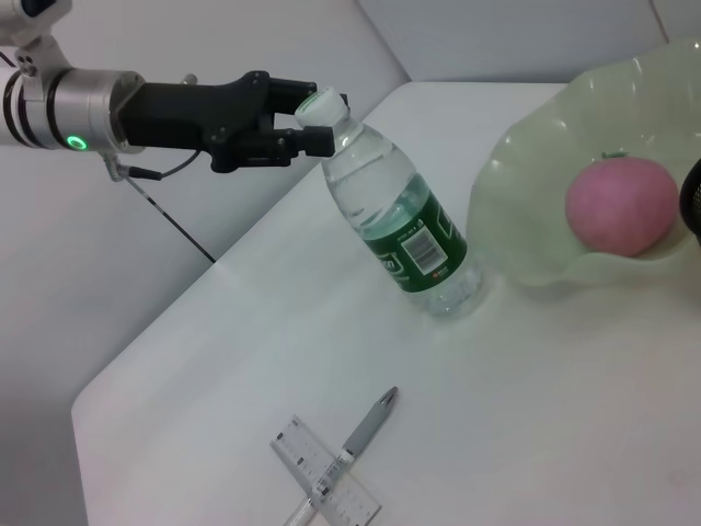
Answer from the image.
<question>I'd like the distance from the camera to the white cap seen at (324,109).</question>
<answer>0.40 m.</answer>
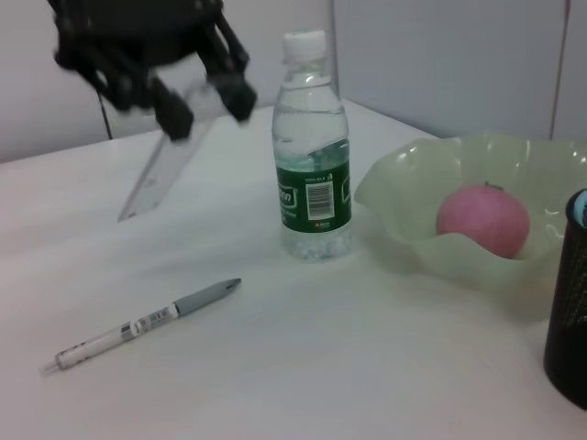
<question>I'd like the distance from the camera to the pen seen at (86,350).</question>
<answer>0.37 m.</answer>
